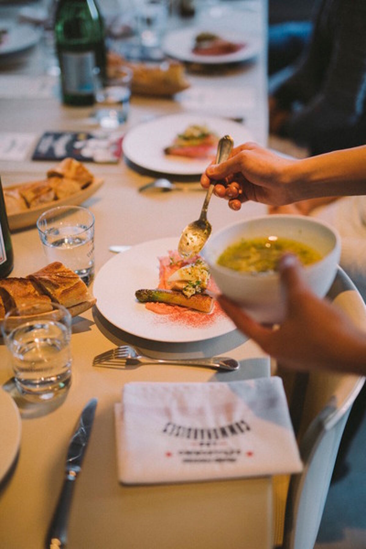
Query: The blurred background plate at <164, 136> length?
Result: 0.26 m
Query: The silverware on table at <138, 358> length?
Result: 0.20 m
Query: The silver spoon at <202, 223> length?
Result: 0.21 m
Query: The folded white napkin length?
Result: 0.21 m
